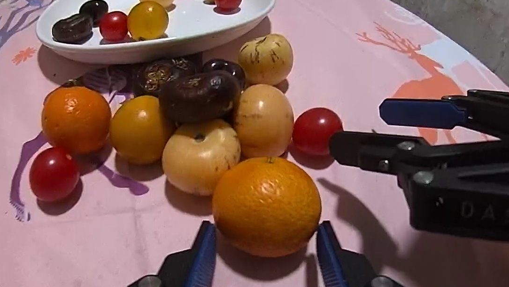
Turn the image upside down: which of the red tomato seen at <316, 131> or the big orange seen at <267, 206> would now appear higher? -> the big orange
Compared with the big orange seen at <267, 206>, does the pale round fruit seen at <201, 155> have more room between it and the photo's top edge? -> no
Counting pixel columns from the left edge, does the pale round fruit seen at <201, 155> sit in a lower-numbered column than the red tomato seen at <316, 131>? -> yes
